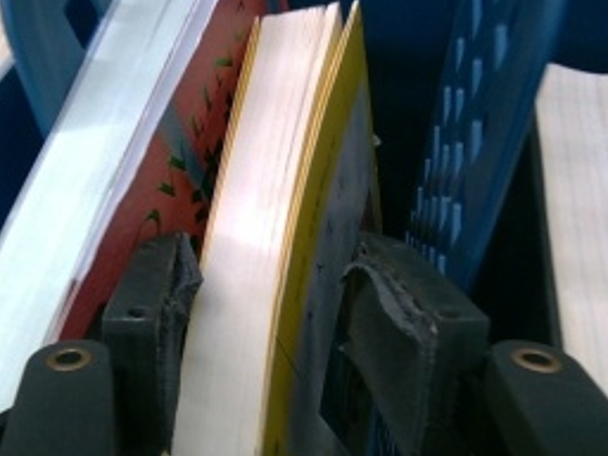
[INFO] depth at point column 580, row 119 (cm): 13.1
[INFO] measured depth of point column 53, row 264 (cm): 8.2
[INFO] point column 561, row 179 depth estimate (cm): 12.3
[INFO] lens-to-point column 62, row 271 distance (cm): 8.1
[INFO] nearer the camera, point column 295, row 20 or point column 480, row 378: point column 480, row 378
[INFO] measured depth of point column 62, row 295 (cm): 7.9
